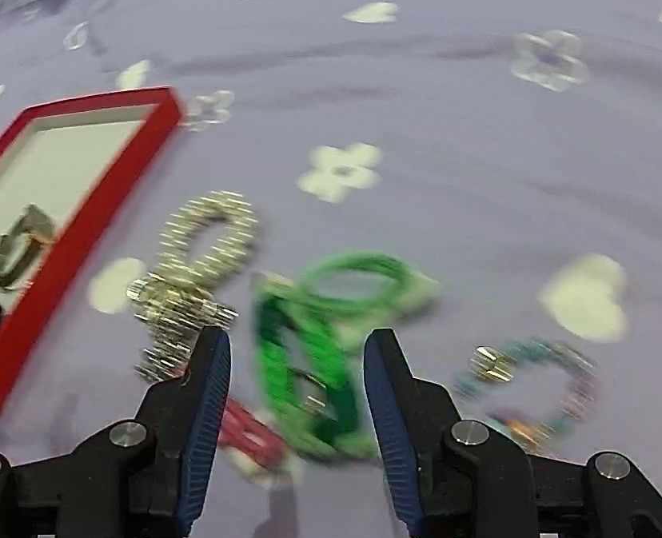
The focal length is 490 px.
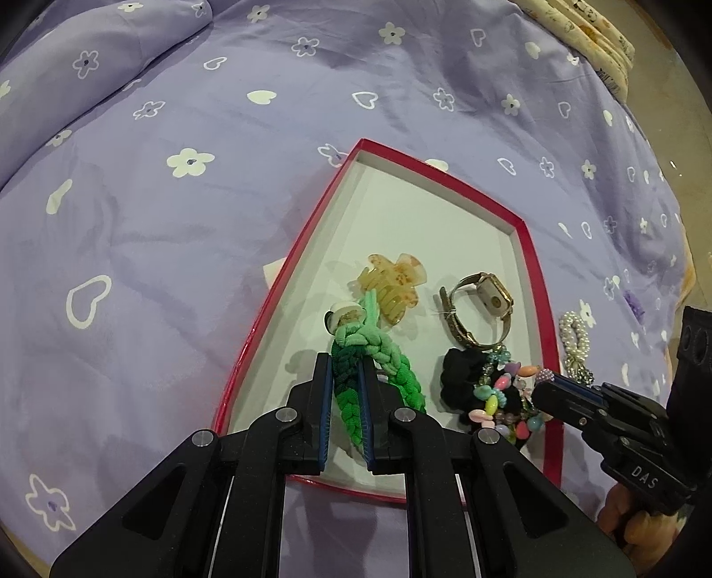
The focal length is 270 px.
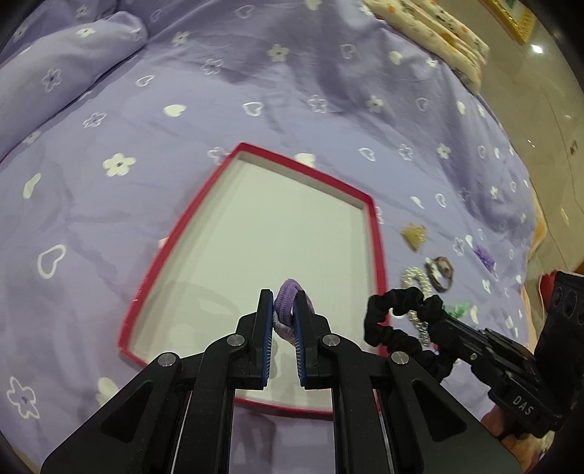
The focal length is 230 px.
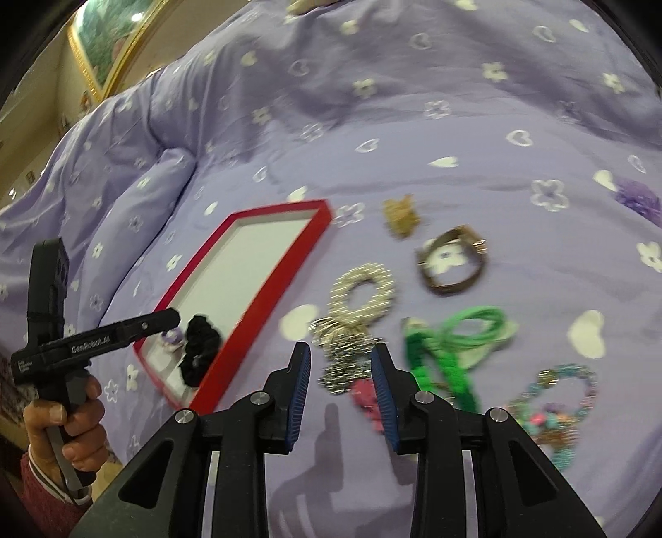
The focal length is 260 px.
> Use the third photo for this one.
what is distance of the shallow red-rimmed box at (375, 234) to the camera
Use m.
0.276
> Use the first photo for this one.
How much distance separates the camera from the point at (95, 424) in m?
0.211
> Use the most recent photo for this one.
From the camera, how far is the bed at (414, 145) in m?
0.324
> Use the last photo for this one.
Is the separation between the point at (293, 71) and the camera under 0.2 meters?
No
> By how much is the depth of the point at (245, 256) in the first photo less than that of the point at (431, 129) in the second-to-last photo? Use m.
0.192
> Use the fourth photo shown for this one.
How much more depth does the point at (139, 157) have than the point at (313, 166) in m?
0.231
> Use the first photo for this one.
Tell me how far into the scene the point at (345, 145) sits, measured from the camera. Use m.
0.276
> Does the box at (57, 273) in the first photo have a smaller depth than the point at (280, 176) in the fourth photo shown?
Yes
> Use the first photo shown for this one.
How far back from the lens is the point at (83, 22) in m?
0.472
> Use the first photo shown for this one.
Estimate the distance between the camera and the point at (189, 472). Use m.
0.076
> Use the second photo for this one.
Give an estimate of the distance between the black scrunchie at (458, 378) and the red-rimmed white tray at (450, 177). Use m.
0.214
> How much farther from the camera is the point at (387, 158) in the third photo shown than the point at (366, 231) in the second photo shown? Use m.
0.217
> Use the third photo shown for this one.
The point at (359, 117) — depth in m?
0.427
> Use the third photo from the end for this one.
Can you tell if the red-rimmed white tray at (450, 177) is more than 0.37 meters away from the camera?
No
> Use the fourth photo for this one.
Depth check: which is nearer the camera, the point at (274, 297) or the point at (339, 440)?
point at (339, 440)
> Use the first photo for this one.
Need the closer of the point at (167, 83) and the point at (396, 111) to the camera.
point at (396, 111)
